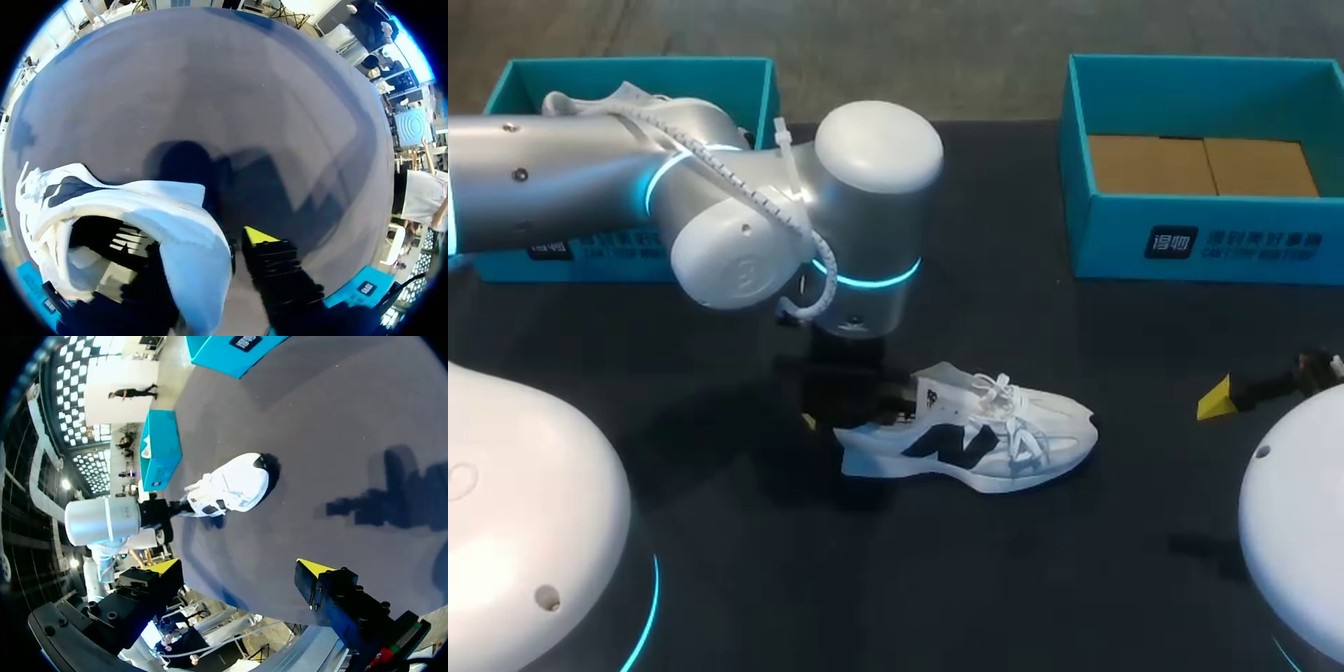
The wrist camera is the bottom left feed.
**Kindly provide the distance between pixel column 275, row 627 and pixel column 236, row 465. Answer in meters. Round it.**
2.00

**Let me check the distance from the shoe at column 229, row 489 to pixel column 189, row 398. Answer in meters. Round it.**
0.50

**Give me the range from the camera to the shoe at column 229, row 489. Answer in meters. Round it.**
0.31

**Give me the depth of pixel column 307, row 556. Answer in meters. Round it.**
0.26

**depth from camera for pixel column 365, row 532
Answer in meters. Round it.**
0.17

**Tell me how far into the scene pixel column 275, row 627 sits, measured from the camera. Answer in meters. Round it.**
1.39

